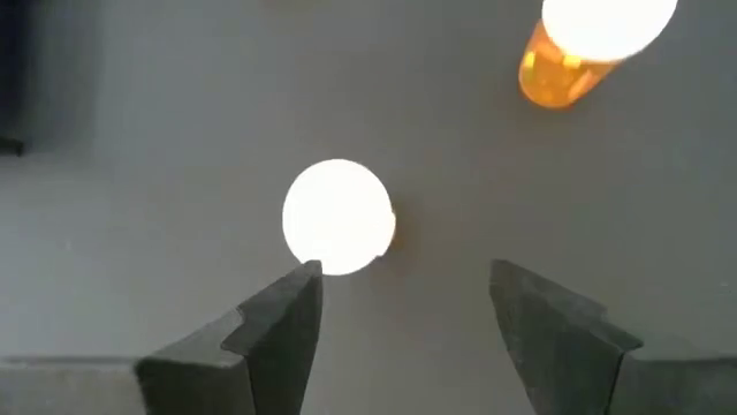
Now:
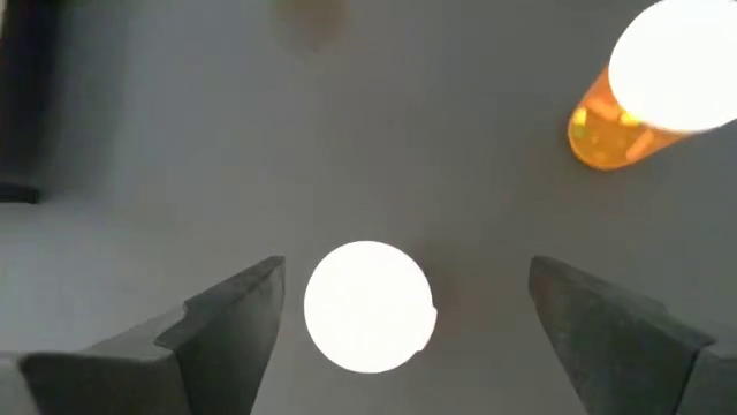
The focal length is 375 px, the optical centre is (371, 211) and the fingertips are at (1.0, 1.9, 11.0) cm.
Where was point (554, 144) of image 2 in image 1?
[507, 87]
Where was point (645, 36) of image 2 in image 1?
out of view
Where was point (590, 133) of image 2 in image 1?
[538, 75]
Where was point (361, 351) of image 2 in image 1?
[329, 251]
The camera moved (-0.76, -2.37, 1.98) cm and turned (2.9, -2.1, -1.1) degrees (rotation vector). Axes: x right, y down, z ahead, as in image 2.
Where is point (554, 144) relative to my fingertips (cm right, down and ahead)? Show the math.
Match in image 1: (507, 87)
Lens distortion: small
Corrected for the turn = (507, 87) rotated by (-2.9, 2.1, 1.1) degrees = (523, 109)
Shift in y = 109 - 144 = -35 px
Pixels from centre = 109 - 211 = -102 px
Depth = (focal length * move down - pixels from centre * move ahead) / shift = (375 * (-2.37) - (-102) * 1.98) / (-35) = (-888.75 - (-201.96)) / (-35) = -686.79 / (-35) = 19.6 cm
Right of the camera = (x - centre x) * depth / focal length = (554 - 371) * 19.6 / 375 = 9.6 cm
Down from the camera = (y - centre y) * depth / focal length = (144 - 211) * 19.6 / 375 = -3.5 cm
Offset = (right, down, depth) - fingertips = (9.6, -3.5, 19.6) - (1.0, 1.9, 11.0) = (8.6, -5.4, 8.6) cm
Between the fingers? no
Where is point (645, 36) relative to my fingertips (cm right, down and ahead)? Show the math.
Match in image 1: out of view, so can't triangulate
Depth by eye ~ 12.7 cm
Right of the camera = (x - centre x) * depth / focal length = (645 - 371) * 12.7 / 375 = 9.3 cm
Down from the camera = (y - centre y) * depth / focal length = (36 - 211) * 12.7 / 375 = -5.9 cm
Offset = (right, down, depth) - fingertips = (9.3, -5.9, 12.7) - (1.0, 1.9, 11.0) = (8.3, -7.8, 1.7) cm
Between the fingers? no
